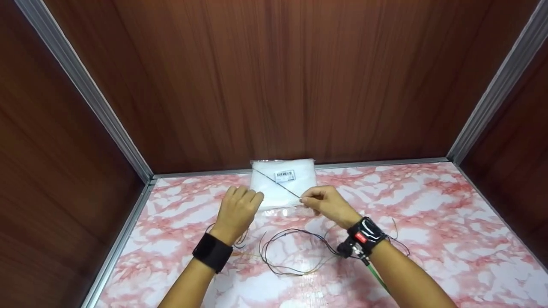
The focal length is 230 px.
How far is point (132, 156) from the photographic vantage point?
829 millimetres

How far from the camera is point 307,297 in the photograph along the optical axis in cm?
54.1

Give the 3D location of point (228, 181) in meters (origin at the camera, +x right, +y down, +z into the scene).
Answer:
(-0.156, 0.095, 0.843)

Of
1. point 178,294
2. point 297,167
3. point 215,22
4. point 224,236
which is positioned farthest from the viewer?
point 297,167

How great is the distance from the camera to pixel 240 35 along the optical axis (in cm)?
58.7

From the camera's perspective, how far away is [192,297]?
0.42 meters

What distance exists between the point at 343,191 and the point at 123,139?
776 millimetres

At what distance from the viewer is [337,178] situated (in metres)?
0.81

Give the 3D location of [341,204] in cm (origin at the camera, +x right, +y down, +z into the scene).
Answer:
(15.8, 10.6, 49.8)

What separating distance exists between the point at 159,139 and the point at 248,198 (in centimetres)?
48.7

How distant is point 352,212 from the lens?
0.48 m

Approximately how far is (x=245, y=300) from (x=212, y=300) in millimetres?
80

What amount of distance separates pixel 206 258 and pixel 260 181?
1.201 ft

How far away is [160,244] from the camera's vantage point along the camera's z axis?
0.67 meters

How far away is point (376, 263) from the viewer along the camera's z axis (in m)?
0.44

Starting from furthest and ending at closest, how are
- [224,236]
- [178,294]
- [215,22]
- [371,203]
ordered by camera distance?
[371,203], [215,22], [224,236], [178,294]

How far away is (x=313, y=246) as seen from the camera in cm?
63.0

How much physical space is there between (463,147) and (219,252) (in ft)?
2.93

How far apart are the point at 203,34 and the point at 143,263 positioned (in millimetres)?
649

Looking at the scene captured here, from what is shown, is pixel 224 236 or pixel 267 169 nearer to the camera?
pixel 224 236

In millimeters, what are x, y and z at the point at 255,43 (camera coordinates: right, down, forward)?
(-37, -301, 600)

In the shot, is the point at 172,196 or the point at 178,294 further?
the point at 172,196

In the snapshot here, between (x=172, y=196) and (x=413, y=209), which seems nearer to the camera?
(x=413, y=209)
